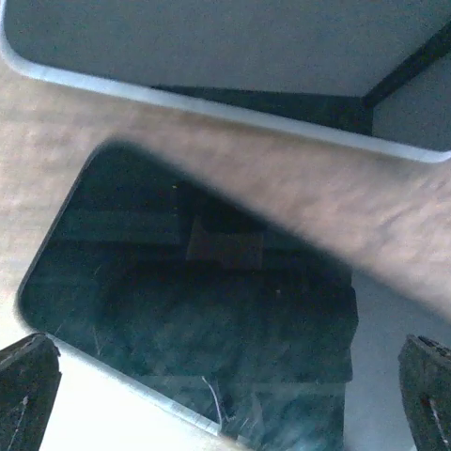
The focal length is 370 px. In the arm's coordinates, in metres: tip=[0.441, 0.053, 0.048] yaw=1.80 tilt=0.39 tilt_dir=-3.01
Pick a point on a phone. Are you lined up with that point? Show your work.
Phone: pixel (156, 274)
Spot straight below the gripper: (224, 321)
Gap right in the image: about -0.023 m
Gap up in the image: about 0.017 m
Image right, in the arm's axes = (cos(yaw), sin(yaw)) = (cos(1.80), sin(1.80)) = (-0.227, 0.974)
Image up, in the arm's axes = (-sin(yaw), cos(yaw)) = (-0.974, -0.227)
Move = gap right * image right + gap up * image up = -0.023 * (-0.227, 0.974) + 0.017 * (-0.974, -0.227) = (-0.011, -0.026) m
New position = tip + move = (0.441, 0.053) + (-0.011, -0.026) = (0.430, 0.027) m
Distance to move = sqrt((-0.011)^2 + (-0.026)^2) = 0.028 m
Lined up (within 0.02 m)? 0.028 >= 0.02, so no
